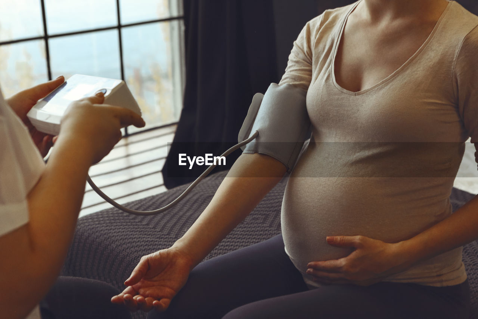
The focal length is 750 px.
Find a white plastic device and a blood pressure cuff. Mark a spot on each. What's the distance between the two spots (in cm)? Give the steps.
White plastic device: pixel (77, 91), depth ≈ 117.8 cm
Blood pressure cuff: pixel (277, 123), depth ≈ 134.3 cm
Offset in the image plane ≈ 32.3 cm
Depth offset = 134.3 - 117.8 = 16.5 cm
Distance = √(offset in the image plane² + depth offset²) = √(32.3² + 16.5²) = 36.3 cm
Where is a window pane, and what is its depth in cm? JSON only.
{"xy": [154, 70], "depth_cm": 338.0}
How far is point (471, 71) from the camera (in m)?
1.201
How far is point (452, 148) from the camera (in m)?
1.268
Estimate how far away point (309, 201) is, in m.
1.326
